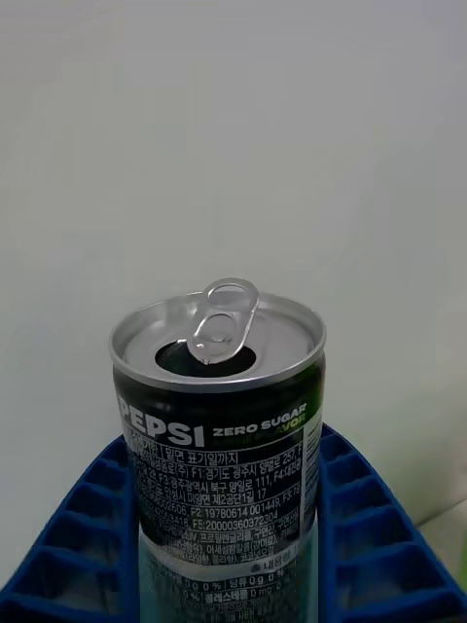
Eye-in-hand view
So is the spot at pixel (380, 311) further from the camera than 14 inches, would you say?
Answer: No.
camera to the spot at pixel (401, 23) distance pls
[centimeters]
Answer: About 20.4 centimeters.
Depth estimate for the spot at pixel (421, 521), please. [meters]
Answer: About 0.416 meters.
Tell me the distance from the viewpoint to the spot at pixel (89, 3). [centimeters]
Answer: About 15.3 centimeters.
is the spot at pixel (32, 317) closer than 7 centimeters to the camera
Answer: No.
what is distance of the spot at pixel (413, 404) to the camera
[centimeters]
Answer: About 32.9 centimeters.
